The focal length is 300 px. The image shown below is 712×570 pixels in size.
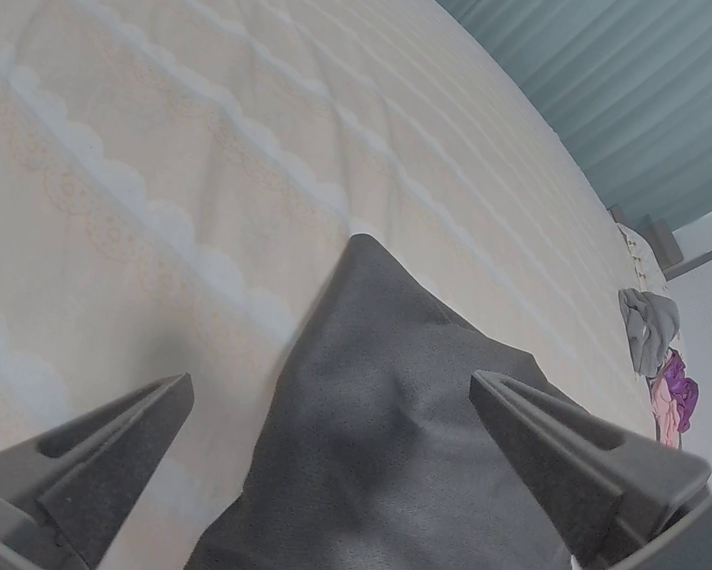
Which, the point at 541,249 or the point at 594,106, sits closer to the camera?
the point at 541,249

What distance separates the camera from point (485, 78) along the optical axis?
599 mm

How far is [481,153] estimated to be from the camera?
0.35 metres

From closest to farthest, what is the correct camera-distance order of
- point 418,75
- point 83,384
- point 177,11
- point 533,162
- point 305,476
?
1. point 83,384
2. point 305,476
3. point 177,11
4. point 418,75
5. point 533,162

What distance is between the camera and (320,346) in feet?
0.43

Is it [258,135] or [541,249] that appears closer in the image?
[258,135]

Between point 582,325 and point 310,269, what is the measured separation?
1.322 ft

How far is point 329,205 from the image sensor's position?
171mm

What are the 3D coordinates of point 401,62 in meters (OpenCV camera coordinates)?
(0.062, -0.273, 0.317)

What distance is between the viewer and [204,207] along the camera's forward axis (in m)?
0.12

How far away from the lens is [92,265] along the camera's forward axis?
9.0 cm

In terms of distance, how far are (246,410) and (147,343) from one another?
4.6 centimetres

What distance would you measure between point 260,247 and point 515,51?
5.192 ft

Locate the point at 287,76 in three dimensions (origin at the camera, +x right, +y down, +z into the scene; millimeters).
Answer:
(-49, -151, 186)

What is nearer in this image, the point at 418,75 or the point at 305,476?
the point at 305,476

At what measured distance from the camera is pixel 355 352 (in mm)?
140

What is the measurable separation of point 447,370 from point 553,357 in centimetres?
20.0

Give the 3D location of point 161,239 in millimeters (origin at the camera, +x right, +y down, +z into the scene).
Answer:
(-80, -17, 110)

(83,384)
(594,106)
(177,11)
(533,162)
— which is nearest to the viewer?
(83,384)

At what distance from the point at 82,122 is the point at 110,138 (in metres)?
0.02

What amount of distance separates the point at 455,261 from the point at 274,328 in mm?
153

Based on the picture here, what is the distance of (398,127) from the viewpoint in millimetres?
248

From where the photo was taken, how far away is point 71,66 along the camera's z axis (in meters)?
0.09
